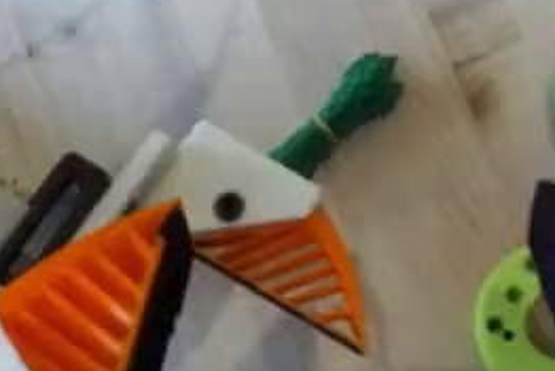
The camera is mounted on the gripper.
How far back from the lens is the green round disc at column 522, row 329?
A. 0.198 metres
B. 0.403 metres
B
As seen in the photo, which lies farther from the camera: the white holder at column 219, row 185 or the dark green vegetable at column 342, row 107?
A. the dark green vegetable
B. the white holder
A
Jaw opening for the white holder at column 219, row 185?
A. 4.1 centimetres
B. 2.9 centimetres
A
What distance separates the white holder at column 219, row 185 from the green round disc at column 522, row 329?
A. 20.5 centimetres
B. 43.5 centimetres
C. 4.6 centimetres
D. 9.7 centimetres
A
